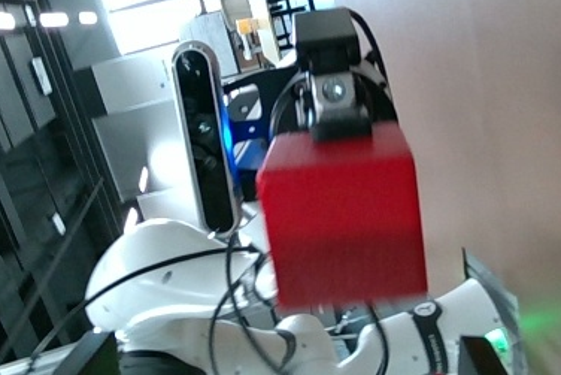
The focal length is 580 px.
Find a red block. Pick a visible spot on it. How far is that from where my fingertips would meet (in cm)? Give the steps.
Where the fingertips would meet: pixel (294, 348), depth ≈ 16.4 cm
Red block: pixel (339, 199), depth ≈ 22.8 cm
Forward = object depth - fingertip depth = 22.8 - 16.4 = 6.4 cm
Right of the fingertips ≈ 1.4 cm
Down from the fingertips ≈ -3.6 cm
Distance = √(forward² + right² + down²) = √(6.4² + 1.4² + (-3.6)²) = 7.5 cm
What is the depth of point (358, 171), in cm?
22.5
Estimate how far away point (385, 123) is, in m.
0.277
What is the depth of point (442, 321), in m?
0.895
